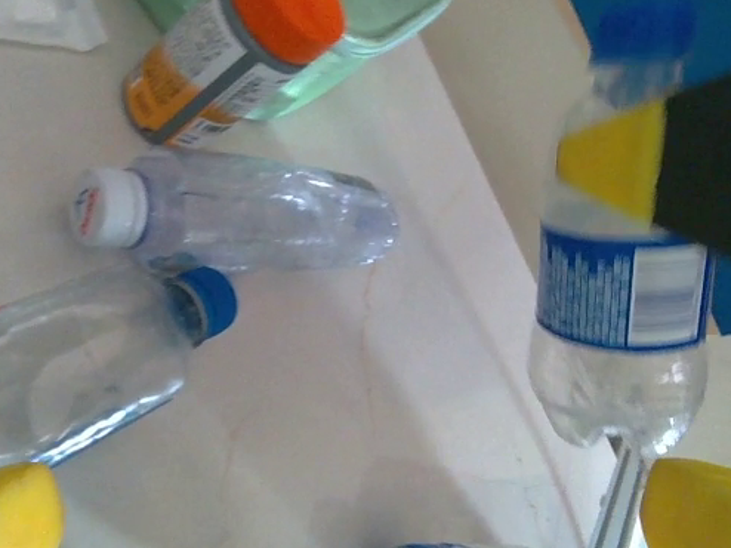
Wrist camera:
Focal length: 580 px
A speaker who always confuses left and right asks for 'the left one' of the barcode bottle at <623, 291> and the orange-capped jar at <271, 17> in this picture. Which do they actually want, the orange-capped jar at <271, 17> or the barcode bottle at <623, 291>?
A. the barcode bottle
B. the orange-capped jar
A
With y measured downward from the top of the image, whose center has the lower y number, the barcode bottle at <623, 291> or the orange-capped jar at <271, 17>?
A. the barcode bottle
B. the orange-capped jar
B
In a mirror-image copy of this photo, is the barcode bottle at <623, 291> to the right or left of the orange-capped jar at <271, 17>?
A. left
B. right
A
